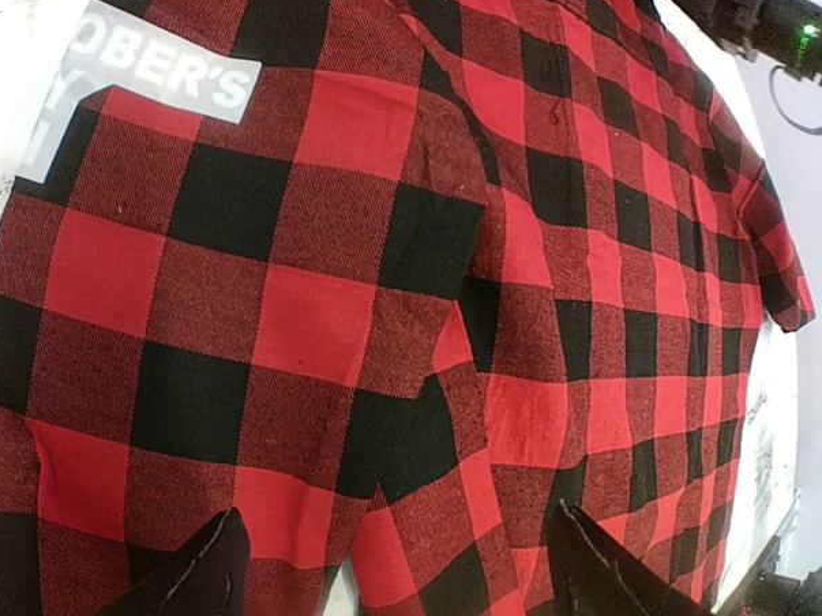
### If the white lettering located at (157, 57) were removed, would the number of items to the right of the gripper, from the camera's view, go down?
no

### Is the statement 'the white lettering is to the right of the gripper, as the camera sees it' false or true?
false

